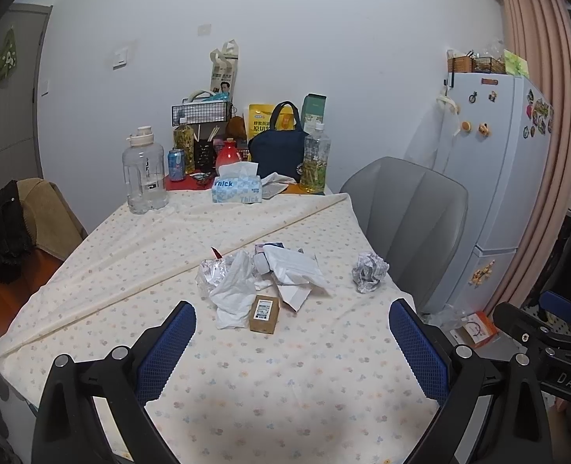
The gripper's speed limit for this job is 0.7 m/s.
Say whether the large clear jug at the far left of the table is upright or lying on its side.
The jug is upright.

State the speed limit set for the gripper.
The gripper's speed limit is 0.7 m/s.

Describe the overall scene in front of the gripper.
A long table with a pale spotted covering stands in a room with plain light walls. A small brown box and some crumpled white and silvery items lie near its middle, while bottles, a dark bag and other household goods are gathered at the far end. A grey chair and a light-coloured fridge are on the right, and a door is on the left.

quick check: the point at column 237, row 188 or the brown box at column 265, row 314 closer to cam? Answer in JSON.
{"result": "brown box"}

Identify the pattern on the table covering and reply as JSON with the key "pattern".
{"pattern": "small spots"}

